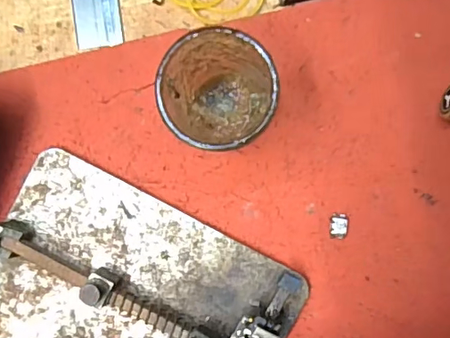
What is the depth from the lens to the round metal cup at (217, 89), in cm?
17.3
